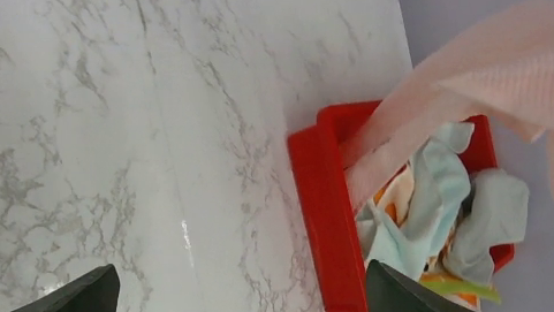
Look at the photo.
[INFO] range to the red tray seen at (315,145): 20.1 inches.
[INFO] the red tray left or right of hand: Right.
